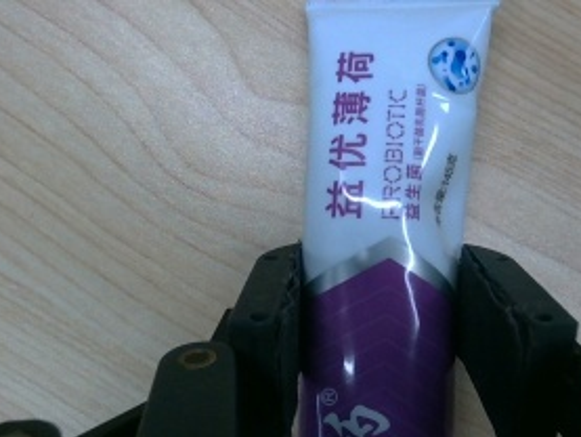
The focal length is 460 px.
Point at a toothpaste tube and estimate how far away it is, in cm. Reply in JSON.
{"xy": [397, 51], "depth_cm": 10.0}
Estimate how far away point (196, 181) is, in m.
0.116
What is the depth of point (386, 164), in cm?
9.5
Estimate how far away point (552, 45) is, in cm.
11.5
